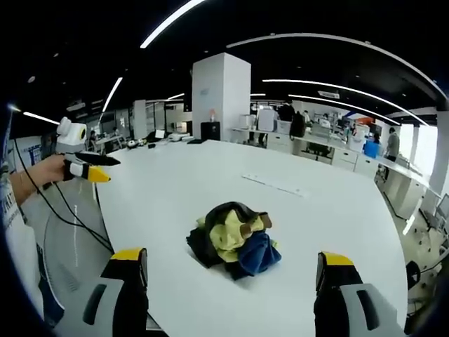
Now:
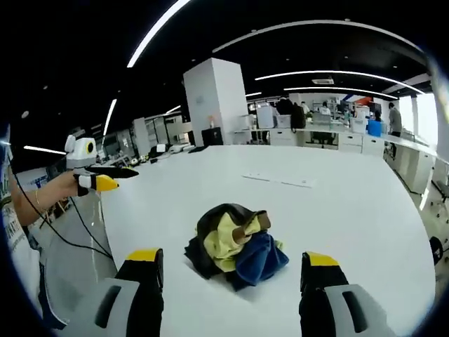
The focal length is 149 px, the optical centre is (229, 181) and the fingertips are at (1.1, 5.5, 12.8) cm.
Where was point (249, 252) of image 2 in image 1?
[250, 247]
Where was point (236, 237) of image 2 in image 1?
[243, 233]
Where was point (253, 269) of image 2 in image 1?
[253, 262]
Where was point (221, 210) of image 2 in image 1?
[229, 207]
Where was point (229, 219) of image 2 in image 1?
[235, 216]
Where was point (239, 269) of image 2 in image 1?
[242, 261]
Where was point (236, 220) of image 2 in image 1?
[241, 217]
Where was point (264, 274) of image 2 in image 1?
[261, 267]
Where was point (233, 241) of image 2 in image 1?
[240, 236]
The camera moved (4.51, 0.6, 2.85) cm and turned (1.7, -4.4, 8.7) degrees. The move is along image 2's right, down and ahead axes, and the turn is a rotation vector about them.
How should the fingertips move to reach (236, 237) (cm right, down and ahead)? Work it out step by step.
Match in image 1: (243, 233)
Lens distortion: small
Corrected for the turn = (243, 233) rotated by (-1.7, 4.4, -8.7) degrees = (263, 235)
Shift in x = 263 - 236 = 27 px
Pixels from centre = 263 - 229 = 34 px
Depth = (focal length × move right - pixels from centre × move ahead) / shift = (149 × 4.51 - 34 × 2.85) / 27 = (671.99 - 96.9) / 27 = 575.09 / 27 = 21.3 cm
Right of the camera ≈ 1.0 cm
Down from the camera ≈ 8.4 cm
From the fingertips = (right, down, depth) - fingertips = (1.0, 8.4, 21.3) - (1.1, 5.5, 12.8) = (-0.1, 2.9, 8.5) cm
Between the fingers? no
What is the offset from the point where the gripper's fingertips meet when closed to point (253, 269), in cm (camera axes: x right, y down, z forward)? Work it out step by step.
Match in image 1: (253, 262)
Lens distortion: too large to triangulate
Depth by eye ≈ 19.5 cm
Right of the camera ≈ 3.6 cm
Down from the camera ≈ 13.3 cm
From the fingertips = (right, down, depth) - fingertips = (3.6, 13.3, 19.5) - (1.1, 5.5, 12.8) = (2.5, 7.8, 6.7) cm
Between the fingers? no
